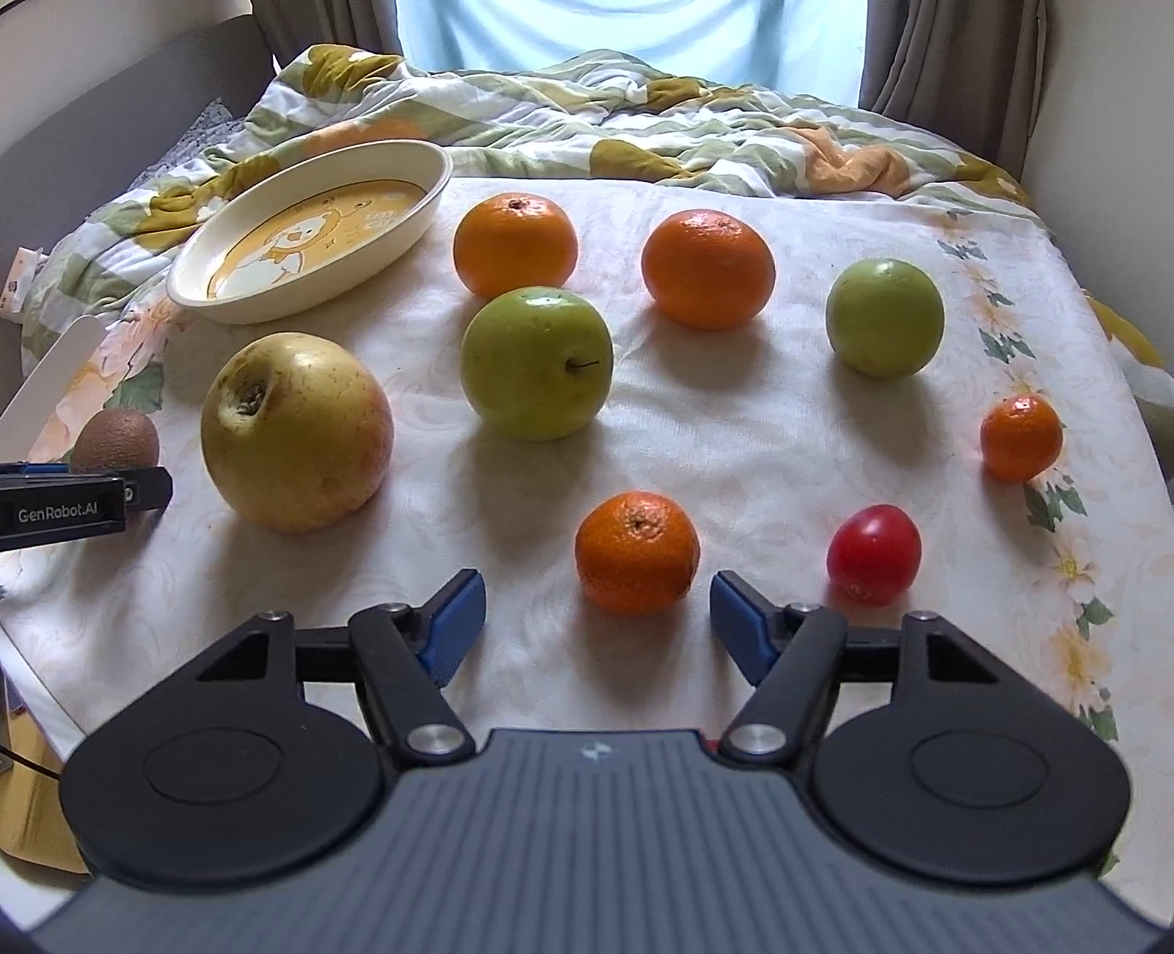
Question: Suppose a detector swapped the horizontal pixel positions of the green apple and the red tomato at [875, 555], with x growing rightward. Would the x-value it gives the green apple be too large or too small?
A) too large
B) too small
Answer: A

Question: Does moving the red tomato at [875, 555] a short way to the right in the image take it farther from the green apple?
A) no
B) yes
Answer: B

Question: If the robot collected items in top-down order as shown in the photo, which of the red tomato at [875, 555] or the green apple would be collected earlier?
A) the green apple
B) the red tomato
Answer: A

